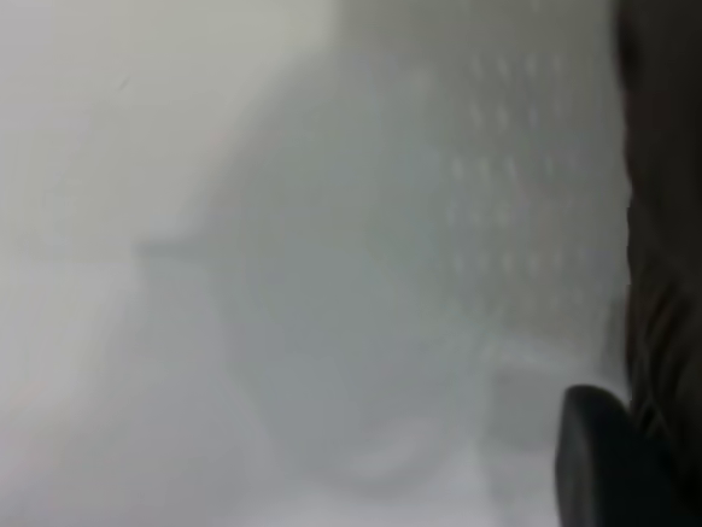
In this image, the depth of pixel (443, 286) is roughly 17.8 centimeters.
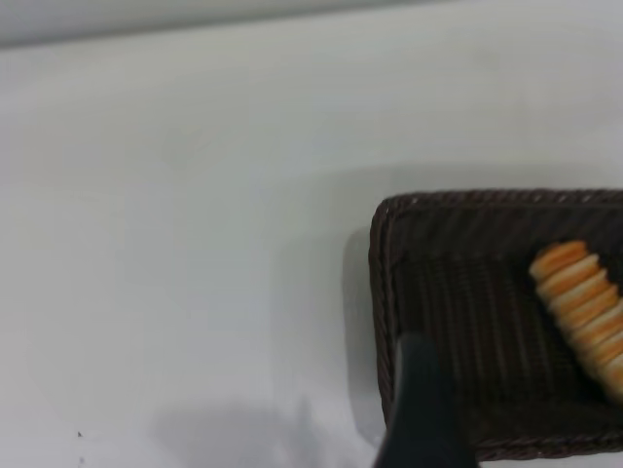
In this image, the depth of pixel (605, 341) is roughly 49.6 centimeters.
